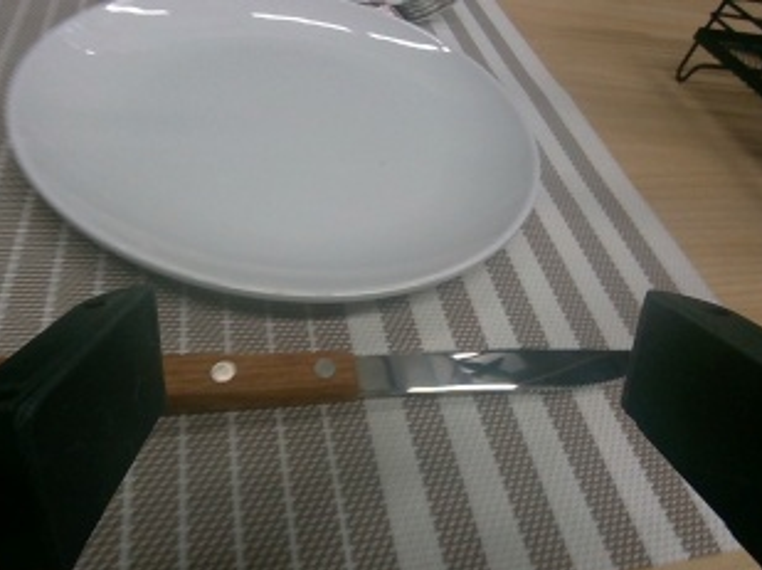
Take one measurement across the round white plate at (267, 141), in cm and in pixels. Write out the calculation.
Actual span ≈ 19.0 cm
Edges: (13, 150), (533, 150)
Span in the image = 533 − 13 = 520 px
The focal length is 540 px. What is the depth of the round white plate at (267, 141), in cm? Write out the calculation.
Depth = focal length × actual span / span in the image = 540 × 19.0 / 520 = 19.7 cm
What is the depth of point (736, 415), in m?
0.073
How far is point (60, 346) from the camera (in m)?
0.073
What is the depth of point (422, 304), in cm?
18.1
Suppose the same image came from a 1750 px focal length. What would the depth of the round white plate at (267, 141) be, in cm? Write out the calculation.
Depth = focal length × actual span / span in the image = 1750 × 19.0 / 520 = 63.9 cm
